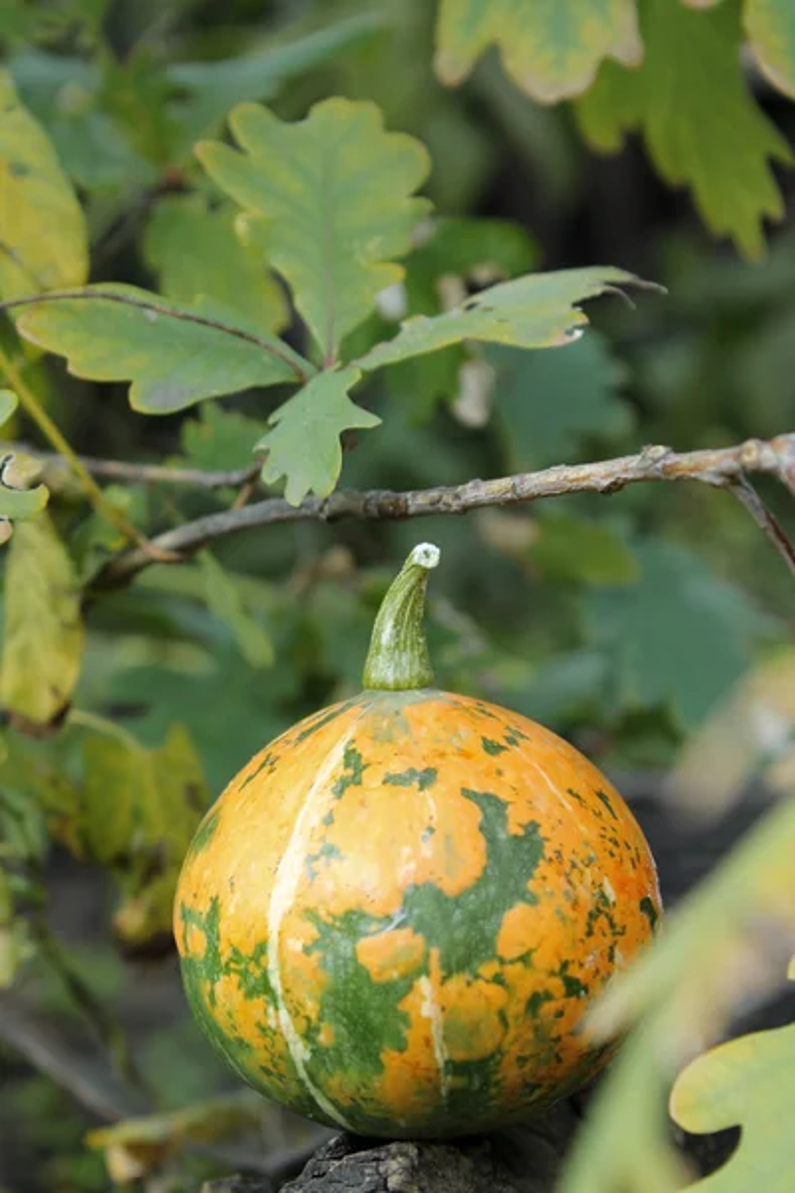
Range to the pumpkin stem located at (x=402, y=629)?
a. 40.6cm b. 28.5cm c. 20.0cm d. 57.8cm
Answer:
d
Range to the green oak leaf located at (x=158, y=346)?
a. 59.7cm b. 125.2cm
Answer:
a
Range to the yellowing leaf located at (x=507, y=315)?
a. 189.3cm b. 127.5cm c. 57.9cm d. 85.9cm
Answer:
c
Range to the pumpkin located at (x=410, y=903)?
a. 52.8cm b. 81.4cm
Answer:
a
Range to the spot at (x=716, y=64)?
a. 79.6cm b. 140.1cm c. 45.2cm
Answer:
a
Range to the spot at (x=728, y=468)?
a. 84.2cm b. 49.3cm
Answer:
b
